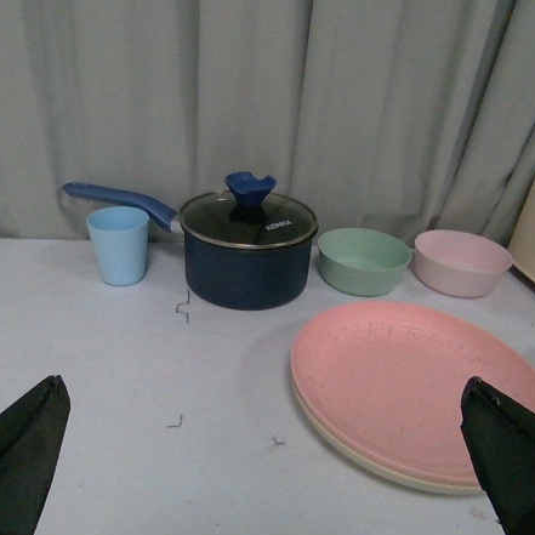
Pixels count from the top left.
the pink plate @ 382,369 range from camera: 48.0 centimeters
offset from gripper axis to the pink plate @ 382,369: 16.2 centimeters to the right / 24.8 centimeters down
